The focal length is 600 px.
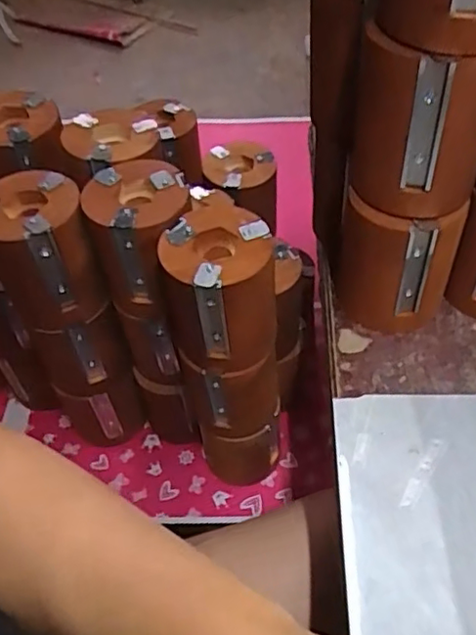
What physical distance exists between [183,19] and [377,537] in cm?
263.1

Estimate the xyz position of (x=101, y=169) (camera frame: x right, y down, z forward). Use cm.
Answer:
(-10.7, -11.6, 48.0)

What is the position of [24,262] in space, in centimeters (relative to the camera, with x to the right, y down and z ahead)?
(-15.5, -4.0, 45.4)

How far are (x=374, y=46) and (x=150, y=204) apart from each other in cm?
19.8

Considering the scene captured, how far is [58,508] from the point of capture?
0.268 m

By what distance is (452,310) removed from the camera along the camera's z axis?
45.5cm

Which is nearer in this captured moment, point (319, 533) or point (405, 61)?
point (405, 61)

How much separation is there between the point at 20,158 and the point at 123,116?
0.312 ft

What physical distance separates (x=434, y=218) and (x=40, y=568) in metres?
0.291

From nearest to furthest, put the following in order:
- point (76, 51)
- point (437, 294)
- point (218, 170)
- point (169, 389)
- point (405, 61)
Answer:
point (405, 61) < point (437, 294) < point (169, 389) < point (218, 170) < point (76, 51)

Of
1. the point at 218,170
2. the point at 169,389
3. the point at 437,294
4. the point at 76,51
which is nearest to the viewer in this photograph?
the point at 437,294

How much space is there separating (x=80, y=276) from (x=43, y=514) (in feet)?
0.841

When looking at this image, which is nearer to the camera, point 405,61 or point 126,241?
point 405,61

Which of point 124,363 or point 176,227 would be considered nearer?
point 176,227

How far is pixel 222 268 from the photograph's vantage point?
1.331 ft

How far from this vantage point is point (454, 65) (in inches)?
12.06

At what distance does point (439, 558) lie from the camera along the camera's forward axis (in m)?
0.332

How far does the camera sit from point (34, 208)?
0.464m

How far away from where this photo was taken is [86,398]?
0.587 m

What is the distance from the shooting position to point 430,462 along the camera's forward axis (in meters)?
0.362

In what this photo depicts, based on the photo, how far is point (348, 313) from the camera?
45.3cm

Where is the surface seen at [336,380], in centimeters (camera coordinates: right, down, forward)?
(7.0, 4.4, 42.2)

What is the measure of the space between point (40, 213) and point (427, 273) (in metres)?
0.283
